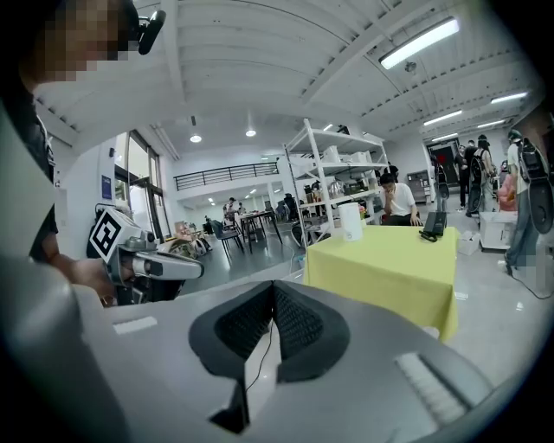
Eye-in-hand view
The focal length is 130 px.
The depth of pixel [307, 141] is 5.2ft.
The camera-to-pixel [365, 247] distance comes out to 2.1ft.
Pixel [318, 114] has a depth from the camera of 7.1ft.
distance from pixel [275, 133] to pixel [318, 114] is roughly 16.7ft
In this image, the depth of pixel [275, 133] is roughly 21.3ft.
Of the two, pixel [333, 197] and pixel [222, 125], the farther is pixel [222, 125].
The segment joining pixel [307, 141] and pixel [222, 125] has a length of 17.2ft.
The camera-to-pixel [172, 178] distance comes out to 18.9ft.
